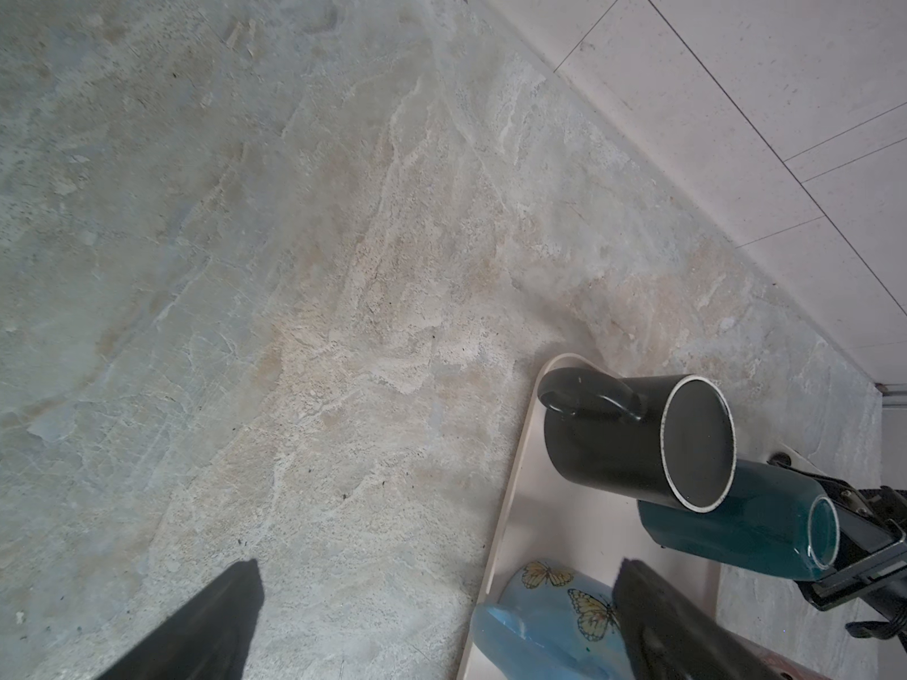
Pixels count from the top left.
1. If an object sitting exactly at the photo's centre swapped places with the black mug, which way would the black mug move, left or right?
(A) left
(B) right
(A) left
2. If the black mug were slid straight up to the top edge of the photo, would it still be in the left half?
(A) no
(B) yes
(A) no
